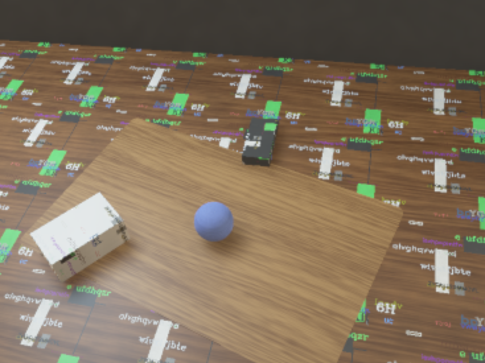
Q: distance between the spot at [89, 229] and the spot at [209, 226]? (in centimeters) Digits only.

20.1

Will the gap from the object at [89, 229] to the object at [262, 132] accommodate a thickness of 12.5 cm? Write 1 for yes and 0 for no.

1

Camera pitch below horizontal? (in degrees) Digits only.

49

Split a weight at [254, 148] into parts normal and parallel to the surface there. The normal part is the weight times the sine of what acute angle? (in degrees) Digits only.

90

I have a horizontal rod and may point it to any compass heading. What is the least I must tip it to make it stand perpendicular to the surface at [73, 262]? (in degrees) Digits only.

0

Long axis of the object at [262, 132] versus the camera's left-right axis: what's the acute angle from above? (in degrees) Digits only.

79

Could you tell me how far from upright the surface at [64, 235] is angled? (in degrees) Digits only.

90

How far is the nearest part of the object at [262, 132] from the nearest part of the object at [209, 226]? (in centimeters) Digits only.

13.3

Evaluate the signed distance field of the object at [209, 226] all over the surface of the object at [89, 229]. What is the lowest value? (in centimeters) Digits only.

11.7

